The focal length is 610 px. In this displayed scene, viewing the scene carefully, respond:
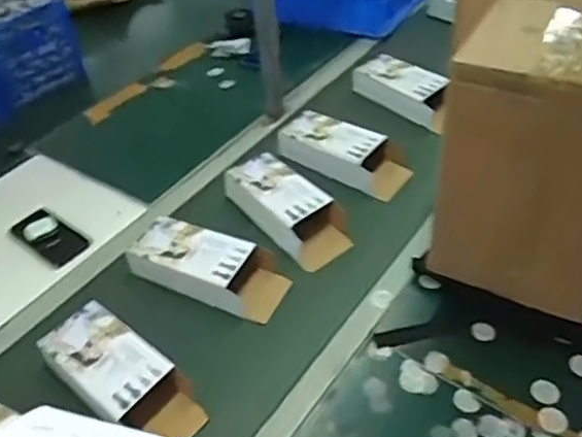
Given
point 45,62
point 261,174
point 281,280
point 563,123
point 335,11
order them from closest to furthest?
point 563,123, point 281,280, point 261,174, point 335,11, point 45,62

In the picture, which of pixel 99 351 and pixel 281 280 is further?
pixel 281 280

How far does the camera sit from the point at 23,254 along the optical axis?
41.16 inches

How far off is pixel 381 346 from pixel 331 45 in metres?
0.887

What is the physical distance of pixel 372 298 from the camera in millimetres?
932

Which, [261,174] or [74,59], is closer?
[261,174]

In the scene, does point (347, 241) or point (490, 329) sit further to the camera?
point (347, 241)

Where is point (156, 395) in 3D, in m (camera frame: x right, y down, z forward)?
(-0.180, 0.235, 0.819)

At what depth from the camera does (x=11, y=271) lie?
3.360ft

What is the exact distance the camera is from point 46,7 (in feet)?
7.863

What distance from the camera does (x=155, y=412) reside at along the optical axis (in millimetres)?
808

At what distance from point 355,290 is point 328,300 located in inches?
2.04

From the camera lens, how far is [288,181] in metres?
1.030

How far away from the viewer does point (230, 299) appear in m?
0.915

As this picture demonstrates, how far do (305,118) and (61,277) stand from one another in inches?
20.94

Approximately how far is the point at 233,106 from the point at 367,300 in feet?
2.131

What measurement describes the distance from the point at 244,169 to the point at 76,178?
337 mm

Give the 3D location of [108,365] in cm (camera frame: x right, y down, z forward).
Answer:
(-24.2, 19.5, 81.5)

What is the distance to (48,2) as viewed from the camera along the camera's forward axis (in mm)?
2390

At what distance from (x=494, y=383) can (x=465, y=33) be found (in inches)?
20.09

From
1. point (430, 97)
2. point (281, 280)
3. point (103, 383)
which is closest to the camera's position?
point (103, 383)

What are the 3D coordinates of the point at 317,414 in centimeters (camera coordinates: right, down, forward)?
(3.5, 25.7, 80.7)

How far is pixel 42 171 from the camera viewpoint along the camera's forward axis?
117.8cm
